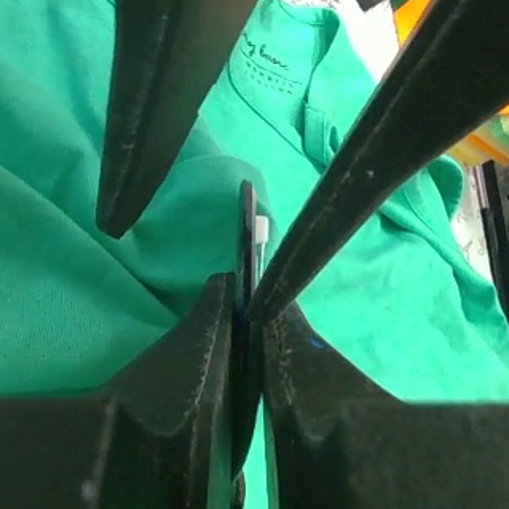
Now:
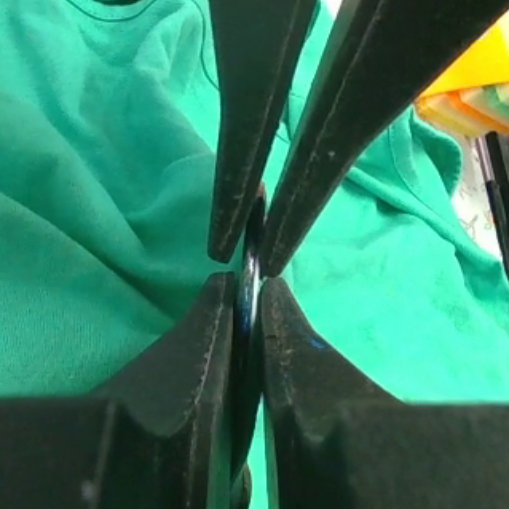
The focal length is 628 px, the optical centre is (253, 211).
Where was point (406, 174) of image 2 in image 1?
[410, 194]
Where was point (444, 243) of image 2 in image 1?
[443, 263]
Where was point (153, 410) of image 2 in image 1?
on the gripper
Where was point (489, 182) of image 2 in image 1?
[483, 210]
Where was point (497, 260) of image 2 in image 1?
[490, 285]
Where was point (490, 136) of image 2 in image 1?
[487, 165]
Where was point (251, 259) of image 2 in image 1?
moved
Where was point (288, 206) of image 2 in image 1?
moved
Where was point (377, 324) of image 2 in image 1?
[377, 338]
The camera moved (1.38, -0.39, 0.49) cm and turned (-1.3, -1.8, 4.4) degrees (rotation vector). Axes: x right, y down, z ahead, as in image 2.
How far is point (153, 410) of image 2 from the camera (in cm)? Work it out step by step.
Match in image 1: it moves with the camera, so can't triangulate
Estimated depth ~ 7.1 cm
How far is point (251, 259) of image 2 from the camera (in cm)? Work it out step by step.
Match in image 1: it moved, so can't triangulate
Estimated depth ~ 12.3 cm
